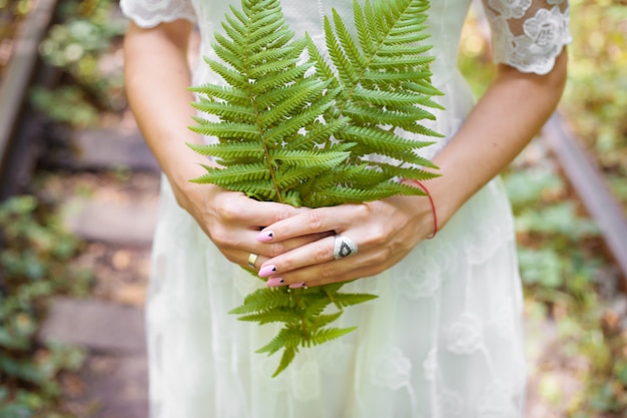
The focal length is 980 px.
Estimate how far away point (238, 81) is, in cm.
79.4
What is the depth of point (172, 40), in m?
1.014
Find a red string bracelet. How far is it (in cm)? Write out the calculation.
Pixel: (432, 207)
Edge pixels: (421, 181), (435, 237)
Apparent size = √((435 − 421)² + (237 − 181)²) = 58 px
True size ≈ 5.2 cm
Distance from the camera = focal length × true size ÷ apparent size = 980 × 5.2 ÷ 58 = 87.9 cm
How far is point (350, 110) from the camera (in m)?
0.804
